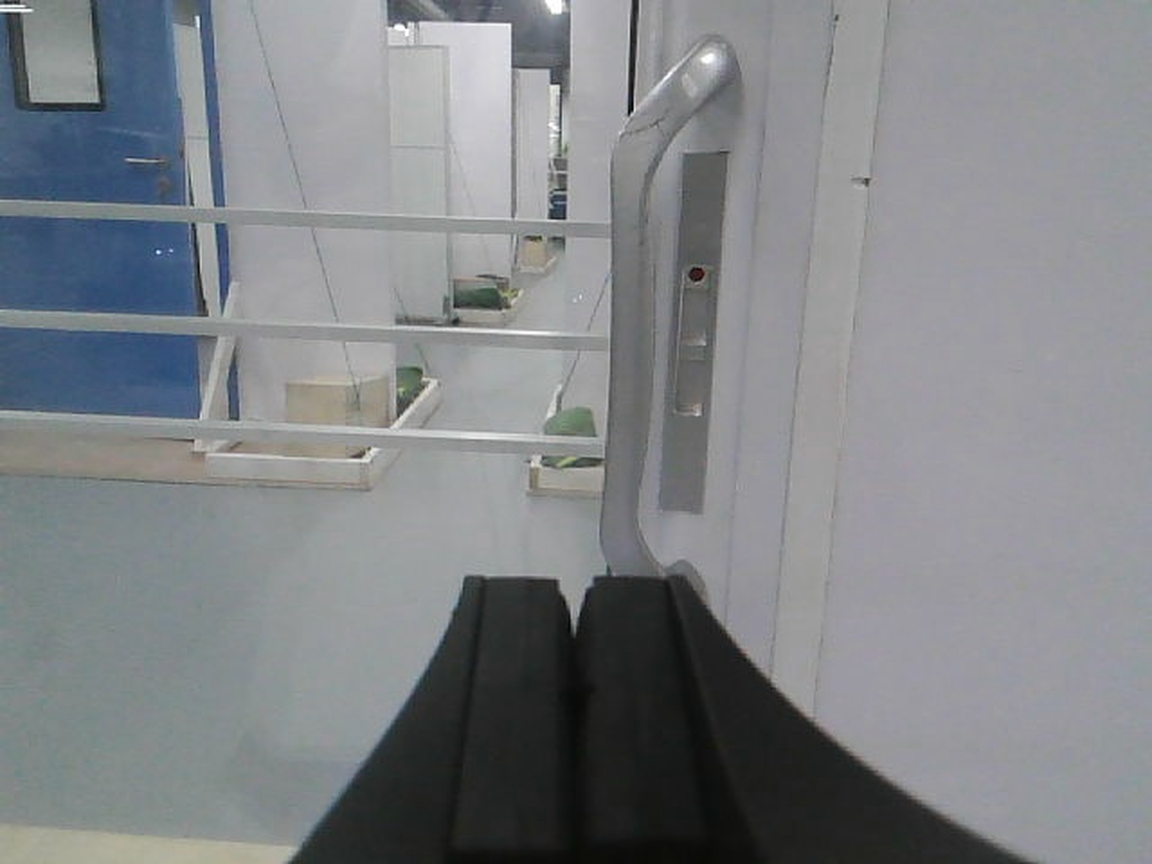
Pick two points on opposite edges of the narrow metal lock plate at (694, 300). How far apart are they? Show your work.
Real size ≈ 20.8 cm
Edge pixels: (680, 509), (705, 154)
Size in the image = √((705 - 680)² + (509 - 154)²) = 356 px
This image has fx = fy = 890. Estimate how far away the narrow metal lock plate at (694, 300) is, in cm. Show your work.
Depth = focal length · real size / size in the image = 890 · 20.8 / 356 = 52.0 cm
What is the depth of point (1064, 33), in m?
0.48
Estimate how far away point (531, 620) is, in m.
0.10
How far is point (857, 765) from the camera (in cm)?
8.0
